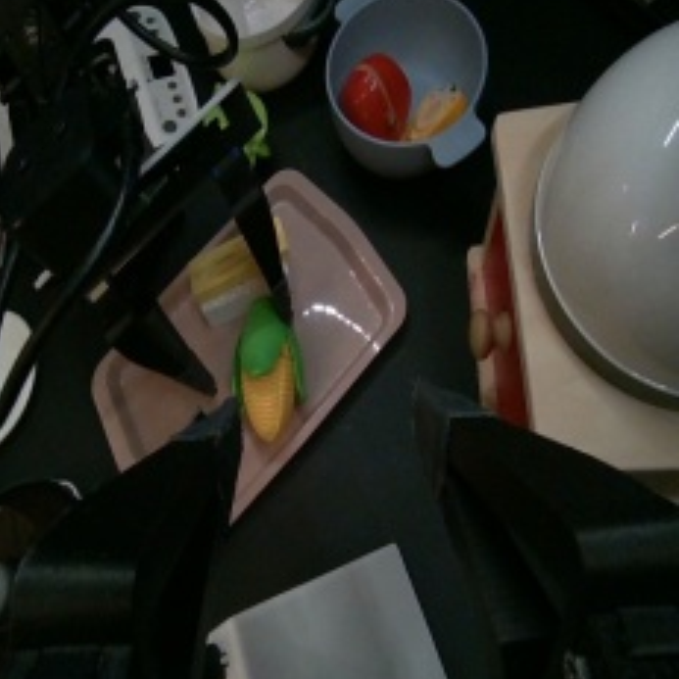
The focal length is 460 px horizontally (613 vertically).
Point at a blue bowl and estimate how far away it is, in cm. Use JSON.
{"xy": [424, 57], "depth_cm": 37.7}
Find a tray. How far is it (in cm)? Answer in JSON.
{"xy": [336, 277], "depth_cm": 36.6}
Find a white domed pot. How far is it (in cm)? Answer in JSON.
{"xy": [618, 160], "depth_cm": 18.2}
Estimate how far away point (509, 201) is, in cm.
24.2
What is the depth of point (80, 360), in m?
0.397
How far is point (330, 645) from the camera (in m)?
0.198
